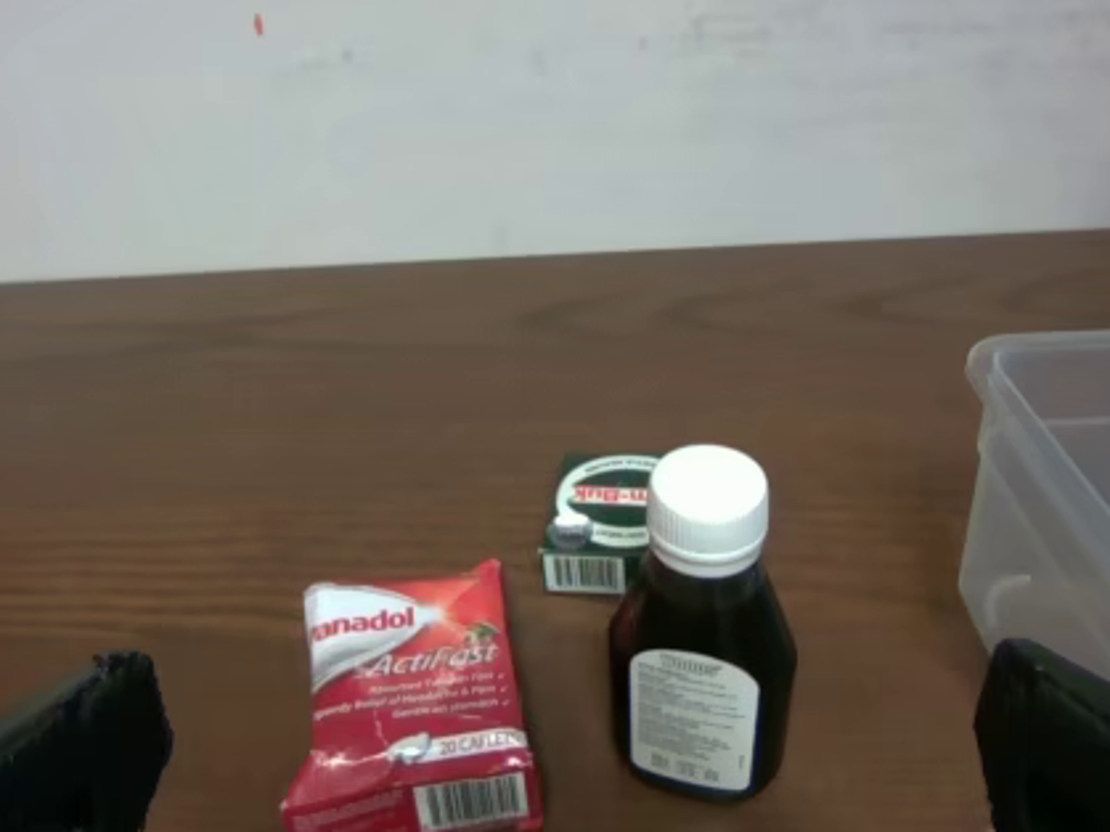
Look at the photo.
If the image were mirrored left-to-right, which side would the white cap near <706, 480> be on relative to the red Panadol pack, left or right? Left.
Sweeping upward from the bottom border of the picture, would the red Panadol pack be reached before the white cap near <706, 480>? Yes.
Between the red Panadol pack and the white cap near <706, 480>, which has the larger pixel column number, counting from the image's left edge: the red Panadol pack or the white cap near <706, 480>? The white cap.
